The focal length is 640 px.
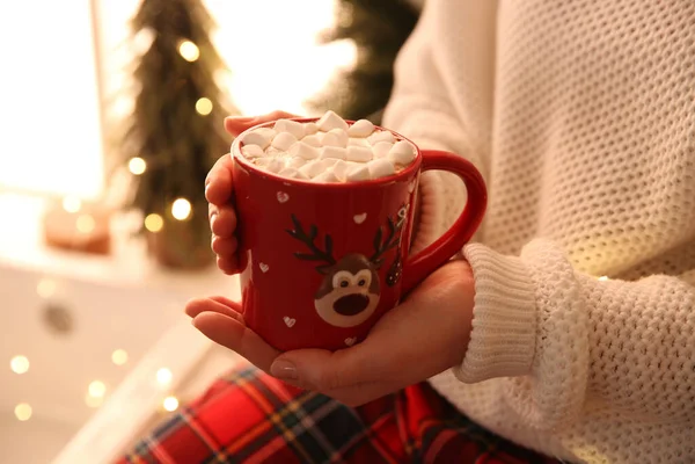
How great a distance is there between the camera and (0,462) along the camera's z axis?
1.27 meters

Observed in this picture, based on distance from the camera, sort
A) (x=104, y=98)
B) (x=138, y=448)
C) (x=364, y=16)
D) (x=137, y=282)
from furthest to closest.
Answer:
(x=104, y=98)
(x=137, y=282)
(x=364, y=16)
(x=138, y=448)

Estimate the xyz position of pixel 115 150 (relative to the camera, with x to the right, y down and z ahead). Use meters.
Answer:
(-0.46, -0.16, 1.28)

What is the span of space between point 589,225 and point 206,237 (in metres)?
0.88

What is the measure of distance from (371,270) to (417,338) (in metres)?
0.08

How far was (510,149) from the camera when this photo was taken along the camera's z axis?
2.27 ft

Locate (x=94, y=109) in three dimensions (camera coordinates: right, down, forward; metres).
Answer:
(-0.64, -0.31, 1.61)

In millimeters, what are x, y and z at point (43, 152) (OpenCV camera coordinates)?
(-810, -211, 1706)

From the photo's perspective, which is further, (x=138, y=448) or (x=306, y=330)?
(x=138, y=448)

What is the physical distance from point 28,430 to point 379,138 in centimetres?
123

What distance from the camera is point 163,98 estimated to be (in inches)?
47.2

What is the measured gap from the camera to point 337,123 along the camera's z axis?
0.48 metres

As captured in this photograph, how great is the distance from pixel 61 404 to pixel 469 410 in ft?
3.52

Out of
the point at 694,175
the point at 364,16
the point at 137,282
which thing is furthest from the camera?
the point at 137,282

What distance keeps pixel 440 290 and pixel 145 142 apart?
0.89m

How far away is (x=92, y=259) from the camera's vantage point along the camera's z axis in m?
1.42

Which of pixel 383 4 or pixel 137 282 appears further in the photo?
pixel 137 282

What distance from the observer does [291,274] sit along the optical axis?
0.44 metres

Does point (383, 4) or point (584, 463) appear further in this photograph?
point (383, 4)

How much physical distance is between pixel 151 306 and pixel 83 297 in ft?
0.50

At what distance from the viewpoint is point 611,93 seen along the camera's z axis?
24.2 inches

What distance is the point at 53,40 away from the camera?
1.56 metres

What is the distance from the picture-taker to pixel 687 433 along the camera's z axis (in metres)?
0.56
